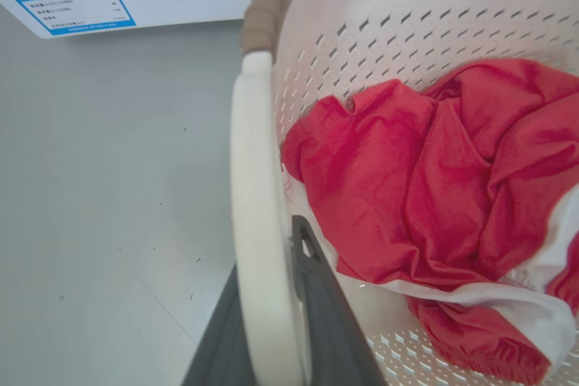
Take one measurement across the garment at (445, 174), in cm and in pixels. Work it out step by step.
Actual span: about 19.0 cm
Edges: (415, 315), (469, 64)
Span in the image = sqrt((469 - 415)^2 + (315 - 64)^2) = 257 px
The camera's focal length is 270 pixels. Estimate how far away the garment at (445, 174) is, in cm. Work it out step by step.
Depth = focal length * actual span / span in the image = 270 * 19.0 / 257 = 20.0 cm
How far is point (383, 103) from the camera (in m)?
0.20
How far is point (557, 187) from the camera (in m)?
0.15
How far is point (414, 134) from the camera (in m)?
0.20
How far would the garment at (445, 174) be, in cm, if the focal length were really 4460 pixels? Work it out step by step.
Depth = focal length * actual span / span in the image = 4460 * 19.0 / 257 = 329.7 cm
